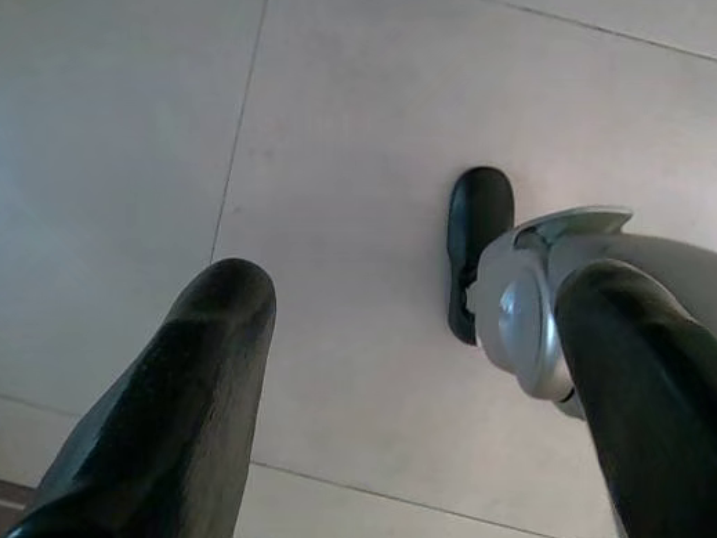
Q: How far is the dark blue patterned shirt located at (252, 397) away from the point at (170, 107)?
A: I'd need a view that shows the dark blue patterned shirt, and this one doesn't.
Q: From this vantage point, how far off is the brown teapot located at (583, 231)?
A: I can't find the brown teapot in this picture.
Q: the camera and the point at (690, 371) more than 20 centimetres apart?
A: No
